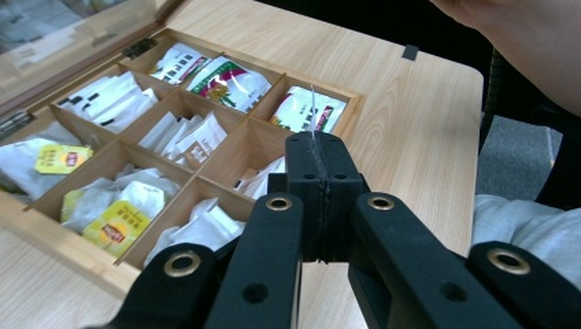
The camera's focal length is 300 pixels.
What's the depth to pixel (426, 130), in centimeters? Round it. 36
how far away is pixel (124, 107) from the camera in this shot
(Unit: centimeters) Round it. 25
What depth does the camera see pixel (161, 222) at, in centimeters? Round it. 18
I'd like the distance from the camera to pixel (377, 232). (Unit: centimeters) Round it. 7
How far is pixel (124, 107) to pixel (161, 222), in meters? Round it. 0.12
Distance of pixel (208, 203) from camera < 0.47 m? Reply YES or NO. YES
